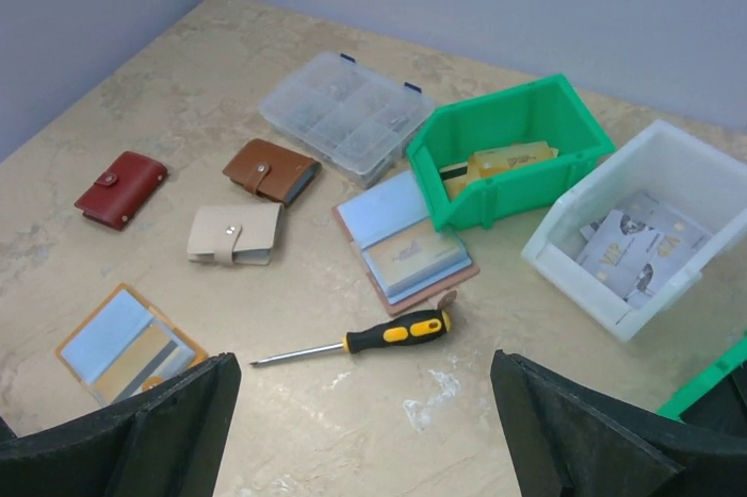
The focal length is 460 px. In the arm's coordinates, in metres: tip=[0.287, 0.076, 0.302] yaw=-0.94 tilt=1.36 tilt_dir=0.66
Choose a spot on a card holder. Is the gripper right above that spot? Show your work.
Card holder: at (232, 236)
Going straight down, the gripper lands at: (425, 464)
Error right in the image ≈ -0.201 m
Error up in the image ≈ 0.242 m
Image right, in the arm's axes = (cos(yaw), sin(yaw)) = (cos(-0.94), sin(-0.94)) = (0.590, -0.808)
Image up, in the arm's axes = (-sin(yaw), cos(yaw)) = (0.808, 0.590)
Move = error right × image right + error up × image up = -0.201 × (0.590, -0.808) + 0.242 × (0.808, 0.590) = (0.077, 0.305) m
New position = tip + move = (0.287, 0.076) + (0.077, 0.305) = (0.364, 0.381) m
Length of the move = √(0.077² + 0.305²) = 0.315 m
Lined up (within 0.02 m)? 0.315 ≥ 0.02, so no
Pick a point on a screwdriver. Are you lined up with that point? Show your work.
Screwdriver: at (415, 329)
Going straight down, the gripper lands at: (425, 464)
Error right in the image ≈ 0.000 m
Error up in the image ≈ 0.113 m
Image right, in the arm's axes = (cos(yaw), sin(yaw)) = (cos(-0.94), sin(-0.94)) = (0.590, -0.808)
Image up, in the arm's axes = (-sin(yaw), cos(yaw)) = (0.808, 0.590)
Move = error right × image right + error up × image up = 0.000 × (0.590, -0.808) + 0.113 × (0.808, 0.590) = (0.091, 0.067) m
New position = tip + move = (0.287, 0.076) + (0.091, 0.067) = (0.378, 0.143) m
Length of the move = √(0.091² + 0.067²) = 0.113 m
Lined up (within 0.02 m)? 0.113 ≥ 0.02, so no
